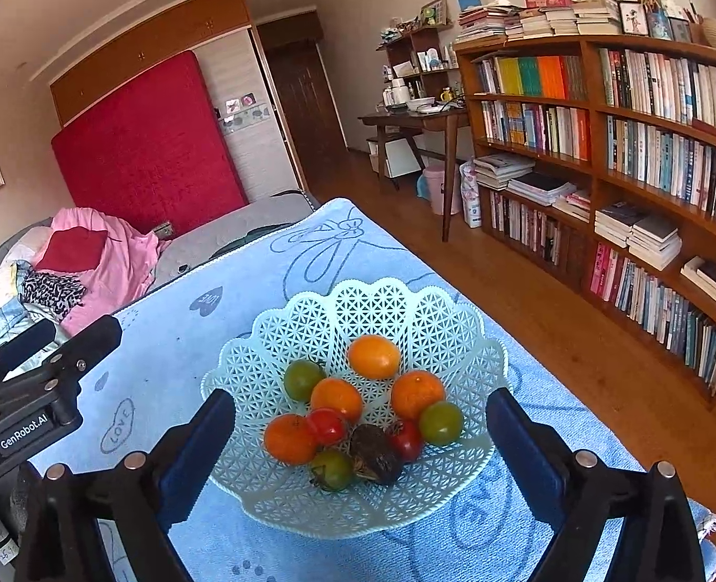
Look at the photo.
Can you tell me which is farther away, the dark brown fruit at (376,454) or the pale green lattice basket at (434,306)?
Looks like the pale green lattice basket.
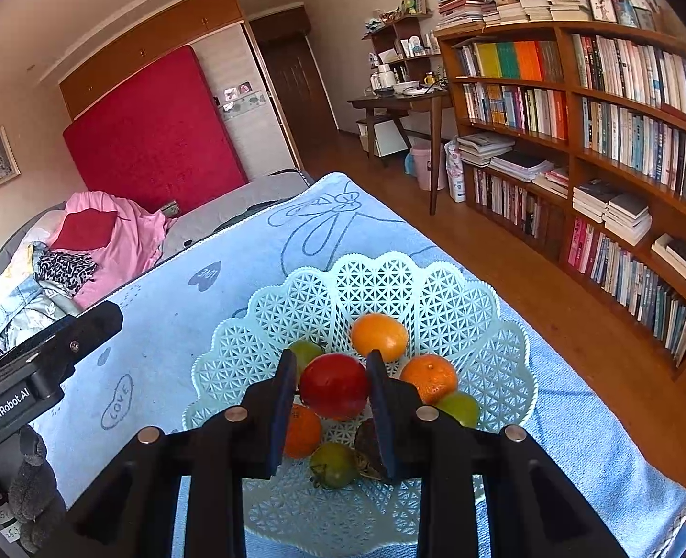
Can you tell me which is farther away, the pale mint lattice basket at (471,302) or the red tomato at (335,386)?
Looks like the pale mint lattice basket.
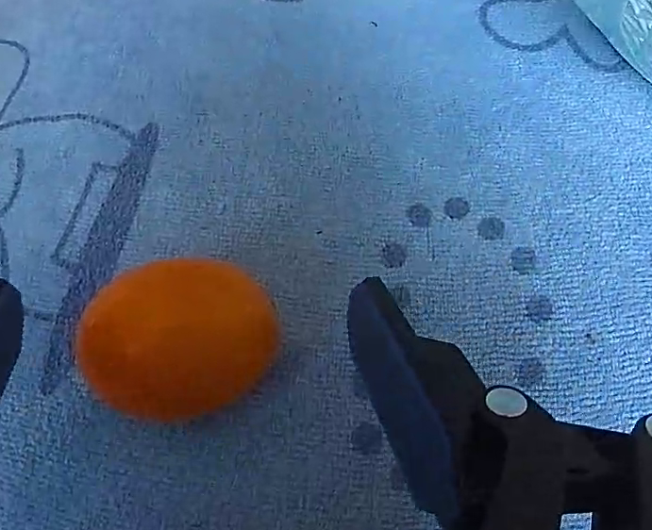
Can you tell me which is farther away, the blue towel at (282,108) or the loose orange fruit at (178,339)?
Looks like the blue towel.
